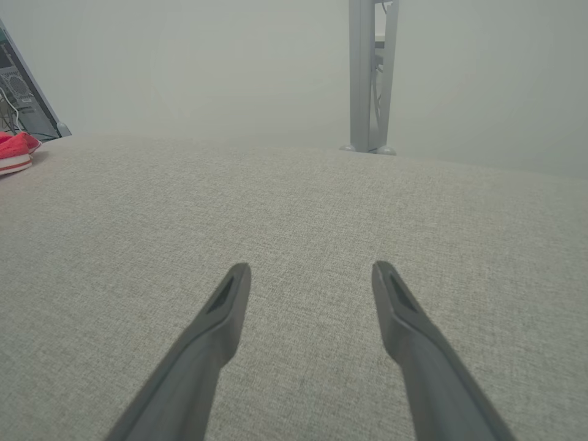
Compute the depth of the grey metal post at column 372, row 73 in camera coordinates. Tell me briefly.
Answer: The camera is separated from the grey metal post at column 372, row 73 by 540 millimeters.
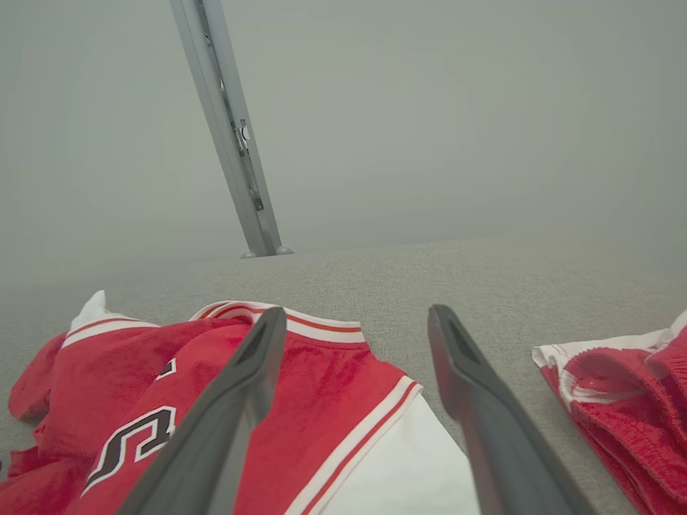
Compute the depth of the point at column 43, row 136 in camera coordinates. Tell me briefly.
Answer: The camera is separated from the point at column 43, row 136 by 679 millimeters.
